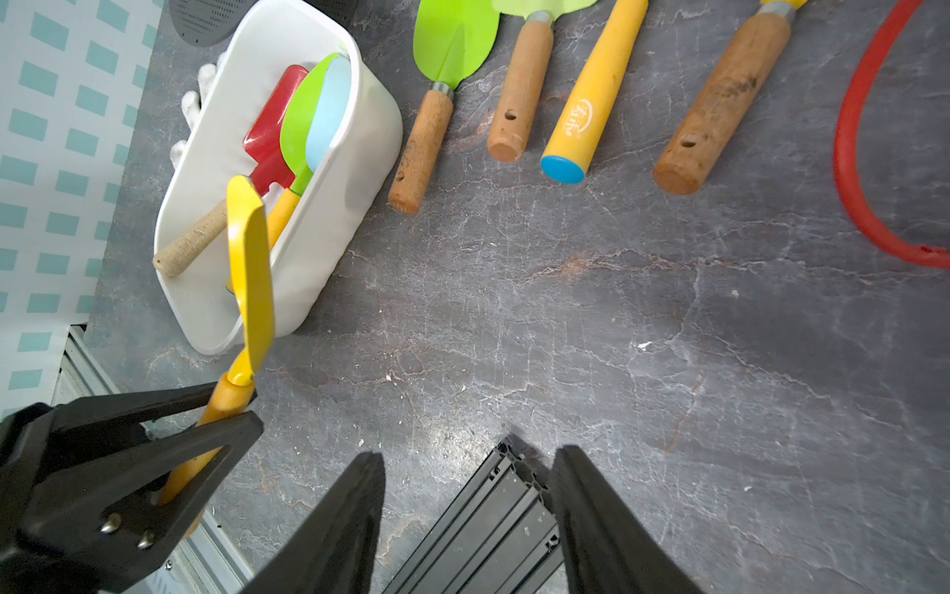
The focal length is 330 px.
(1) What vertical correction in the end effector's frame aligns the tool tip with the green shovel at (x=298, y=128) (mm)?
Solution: 73 millimetres up.
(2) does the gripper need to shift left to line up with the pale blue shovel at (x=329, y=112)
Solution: Yes.
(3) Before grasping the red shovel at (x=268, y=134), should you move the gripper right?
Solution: No.
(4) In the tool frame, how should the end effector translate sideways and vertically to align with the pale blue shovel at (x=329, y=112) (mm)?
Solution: 117 millimetres to the left, 86 millimetres up.
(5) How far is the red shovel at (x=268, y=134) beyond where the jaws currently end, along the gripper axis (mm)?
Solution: 269 millimetres.
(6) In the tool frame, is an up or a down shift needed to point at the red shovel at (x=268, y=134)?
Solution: Up.
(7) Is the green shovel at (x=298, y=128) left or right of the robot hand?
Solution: Left.
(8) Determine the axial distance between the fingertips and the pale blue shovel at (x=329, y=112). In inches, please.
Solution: 9.6 inches.
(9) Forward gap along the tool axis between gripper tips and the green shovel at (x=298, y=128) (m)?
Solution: 0.263 metres.
